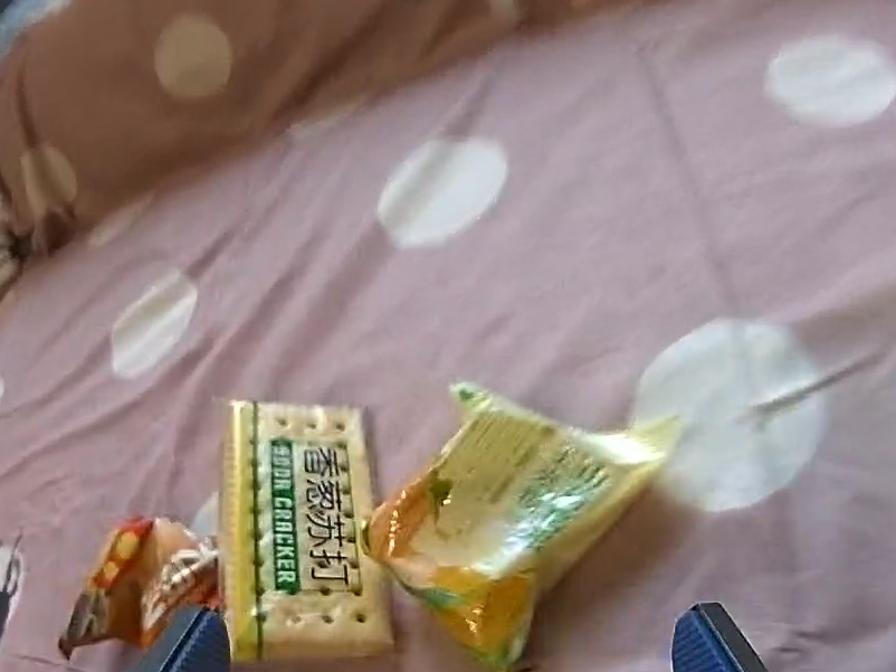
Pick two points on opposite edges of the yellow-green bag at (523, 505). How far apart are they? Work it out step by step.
Real size: about 5.5 cm
Endpoints: (441, 448), (588, 550)
Size in the image = sqrt((588 - 441)^2 + (550 - 448)^2) = 179 px
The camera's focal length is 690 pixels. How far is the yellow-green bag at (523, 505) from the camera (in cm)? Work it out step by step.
Distance = focal length * real size / size in the image = 690 * 5.5 / 179 = 21.2 cm
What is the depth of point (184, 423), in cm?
32.4
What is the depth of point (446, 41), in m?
0.429
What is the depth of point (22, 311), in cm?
49.1
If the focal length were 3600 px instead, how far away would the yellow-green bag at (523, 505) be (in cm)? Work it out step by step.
Distance = focal length * real size / size in the image = 3600 * 5.5 / 179 = 110.6 cm
